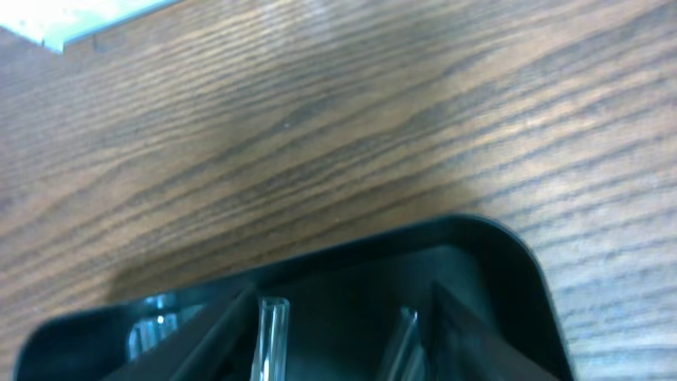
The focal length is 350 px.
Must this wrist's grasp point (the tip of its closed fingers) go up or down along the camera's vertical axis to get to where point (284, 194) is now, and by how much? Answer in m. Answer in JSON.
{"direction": "up", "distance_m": 0.030}

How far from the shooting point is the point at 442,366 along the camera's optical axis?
0.090 meters

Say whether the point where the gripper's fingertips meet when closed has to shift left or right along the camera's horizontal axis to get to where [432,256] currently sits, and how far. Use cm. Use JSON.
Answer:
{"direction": "right", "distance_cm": 3.8}

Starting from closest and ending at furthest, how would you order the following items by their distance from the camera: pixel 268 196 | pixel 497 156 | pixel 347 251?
pixel 347 251, pixel 497 156, pixel 268 196

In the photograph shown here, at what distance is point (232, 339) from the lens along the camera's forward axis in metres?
0.086

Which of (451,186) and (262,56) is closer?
(451,186)

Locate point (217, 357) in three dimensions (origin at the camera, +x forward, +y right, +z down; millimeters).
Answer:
(77, -27, 37)

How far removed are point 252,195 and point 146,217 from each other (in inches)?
2.40

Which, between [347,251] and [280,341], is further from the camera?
[280,341]

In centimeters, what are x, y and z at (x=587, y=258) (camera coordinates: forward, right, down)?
(13.0, 9.5, 2.5)

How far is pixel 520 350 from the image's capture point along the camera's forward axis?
0.393 feet

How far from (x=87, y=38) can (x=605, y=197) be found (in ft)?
0.909

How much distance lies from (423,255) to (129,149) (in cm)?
16.3

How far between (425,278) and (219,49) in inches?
6.08

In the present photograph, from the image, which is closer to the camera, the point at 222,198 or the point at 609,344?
the point at 609,344

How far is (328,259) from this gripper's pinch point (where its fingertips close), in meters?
0.030

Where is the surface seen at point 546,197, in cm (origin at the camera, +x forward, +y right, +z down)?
(13.7, 8.3, 0.1)

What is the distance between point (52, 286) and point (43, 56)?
13.8 centimetres

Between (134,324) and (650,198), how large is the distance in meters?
0.222

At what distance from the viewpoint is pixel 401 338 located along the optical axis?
138 millimetres

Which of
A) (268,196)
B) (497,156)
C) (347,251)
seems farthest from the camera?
(268,196)

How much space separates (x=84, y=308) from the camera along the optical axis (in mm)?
180

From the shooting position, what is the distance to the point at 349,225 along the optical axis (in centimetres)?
15.2

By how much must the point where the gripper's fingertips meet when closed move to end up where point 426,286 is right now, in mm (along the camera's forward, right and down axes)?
(40, 36, 7)

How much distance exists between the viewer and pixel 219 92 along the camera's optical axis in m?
0.180

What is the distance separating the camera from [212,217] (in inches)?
6.68

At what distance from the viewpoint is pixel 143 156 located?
0.608ft
